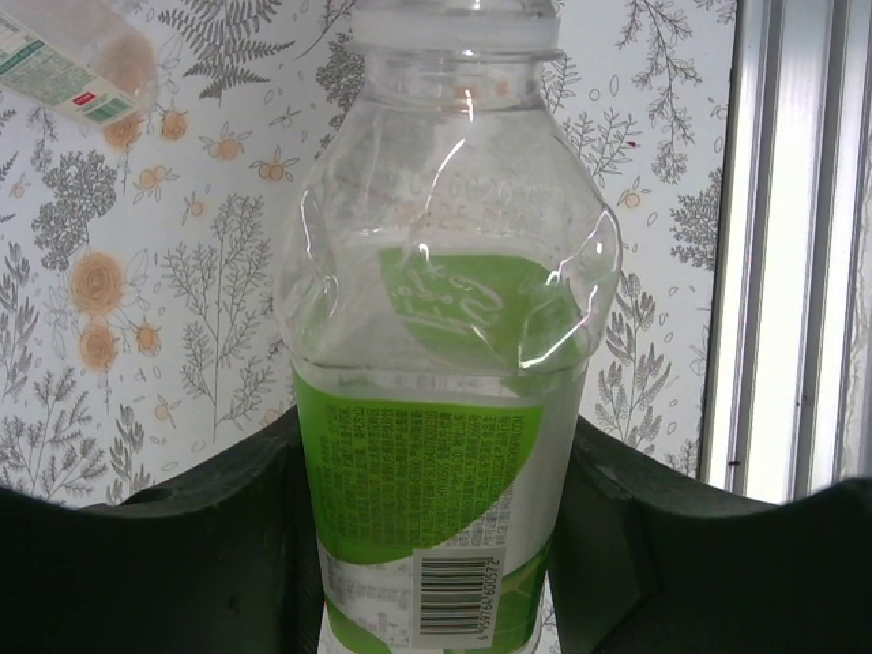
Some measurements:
### In the image, which direction should the green label at (403, 473) be nudged to increase its distance from the white label at (34, 68), right or left?
Right.

### Drawing a vertical divider line midway between the white label at (34, 68) and the green label at (403, 473), which side of it is the green label at (403, 473) on, right or left?
Right.

### If both were the same real size, which would look bigger in the photo: the white label at (34, 68) or the green label at (403, 473)?
The green label.

### To bring the camera into contact with one of the green label at (403, 473) or the white label at (34, 68), which needs more travel?
The white label.

### When a scanner sweeps this picture from top to bottom, does it reach the cap at (458, 26) earlier than the green label at (403, 473)?
Yes.

